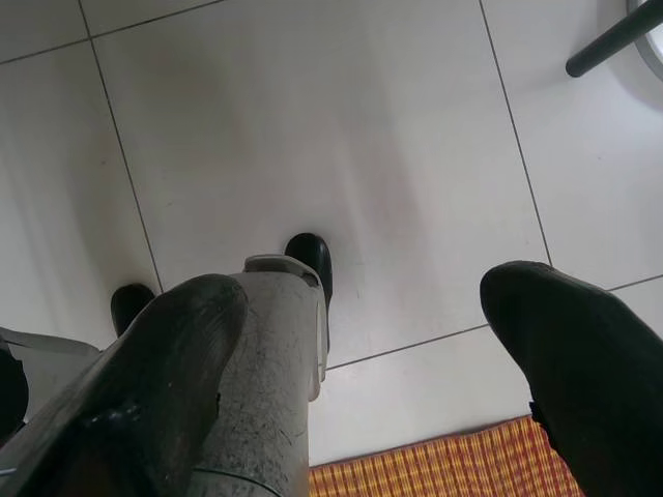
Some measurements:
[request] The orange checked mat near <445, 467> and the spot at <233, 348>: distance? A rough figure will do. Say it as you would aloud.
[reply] twenty-four inches
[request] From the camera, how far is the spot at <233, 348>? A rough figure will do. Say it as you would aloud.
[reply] four inches
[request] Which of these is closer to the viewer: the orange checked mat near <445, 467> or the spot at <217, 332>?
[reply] the spot at <217, 332>
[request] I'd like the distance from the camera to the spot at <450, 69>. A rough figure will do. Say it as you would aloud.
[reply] twenty-three inches
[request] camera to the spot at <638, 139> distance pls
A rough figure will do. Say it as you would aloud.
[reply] twenty-three inches
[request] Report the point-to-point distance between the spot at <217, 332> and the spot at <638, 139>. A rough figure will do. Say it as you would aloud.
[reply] twenty-eight inches
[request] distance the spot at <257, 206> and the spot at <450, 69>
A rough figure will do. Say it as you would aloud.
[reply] thirteen inches
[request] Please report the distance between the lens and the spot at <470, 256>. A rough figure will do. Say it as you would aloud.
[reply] twenty-four inches
